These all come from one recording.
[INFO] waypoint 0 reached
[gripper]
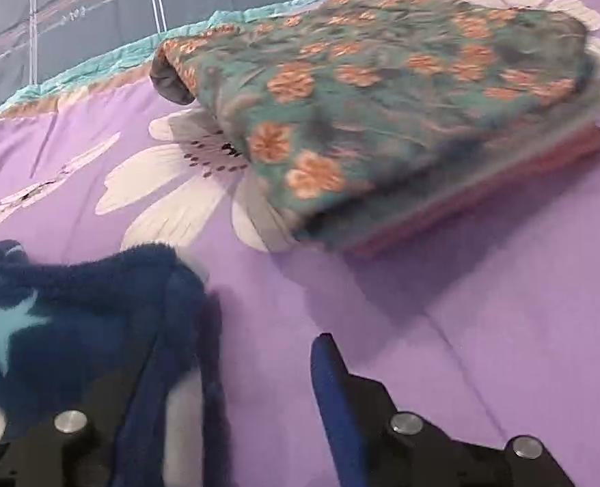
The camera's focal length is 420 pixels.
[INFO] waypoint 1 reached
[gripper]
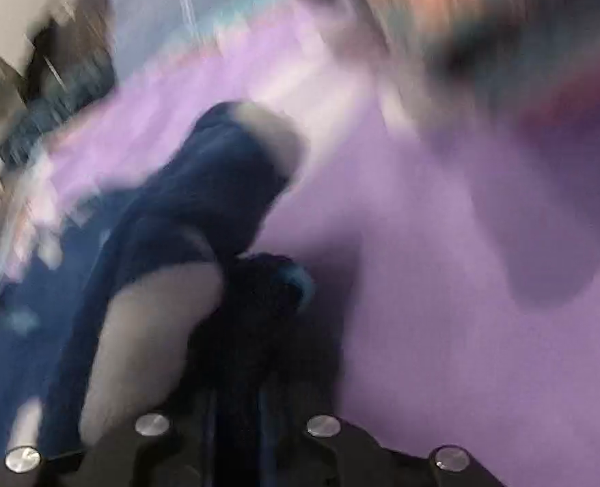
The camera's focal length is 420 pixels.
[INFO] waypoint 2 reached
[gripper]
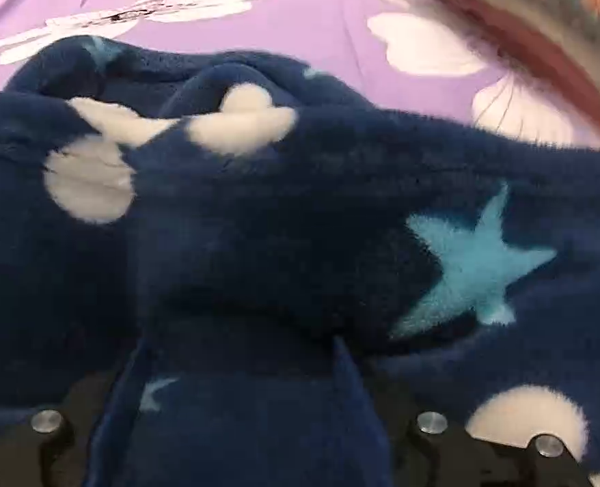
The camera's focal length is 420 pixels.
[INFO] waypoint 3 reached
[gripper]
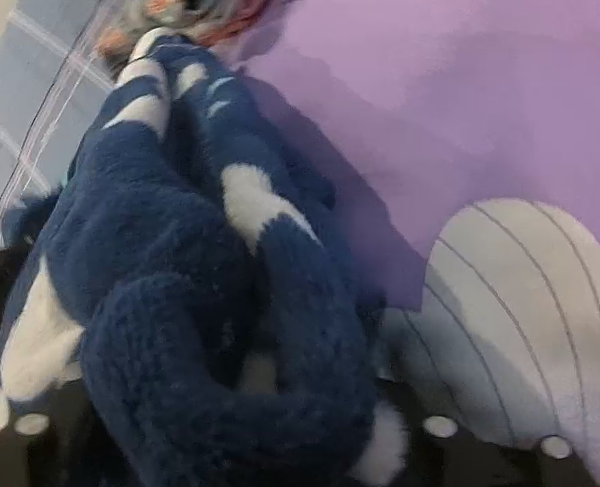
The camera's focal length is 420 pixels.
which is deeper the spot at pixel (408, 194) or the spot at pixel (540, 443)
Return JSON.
{"result": "spot at pixel (408, 194)"}
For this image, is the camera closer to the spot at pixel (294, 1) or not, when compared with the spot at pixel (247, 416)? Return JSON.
{"result": false}
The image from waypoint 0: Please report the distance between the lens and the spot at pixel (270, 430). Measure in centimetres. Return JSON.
{"result_cm": 15.1}
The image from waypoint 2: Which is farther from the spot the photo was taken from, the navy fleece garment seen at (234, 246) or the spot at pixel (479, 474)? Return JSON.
{"result": "navy fleece garment seen at (234, 246)"}
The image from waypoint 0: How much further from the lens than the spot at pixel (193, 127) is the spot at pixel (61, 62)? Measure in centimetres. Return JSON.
{"result_cm": 37.8}
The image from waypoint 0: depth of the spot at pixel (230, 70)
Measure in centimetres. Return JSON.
{"result_cm": 19.8}
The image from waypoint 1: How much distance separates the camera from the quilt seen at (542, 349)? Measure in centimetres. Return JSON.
{"result_cm": 9.0}
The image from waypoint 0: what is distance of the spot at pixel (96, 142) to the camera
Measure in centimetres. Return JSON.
{"result_cm": 54.5}
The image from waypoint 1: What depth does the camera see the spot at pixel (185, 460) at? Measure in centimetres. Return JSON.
{"result_cm": 7.1}
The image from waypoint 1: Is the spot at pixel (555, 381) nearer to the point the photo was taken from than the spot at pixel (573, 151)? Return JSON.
{"result": true}
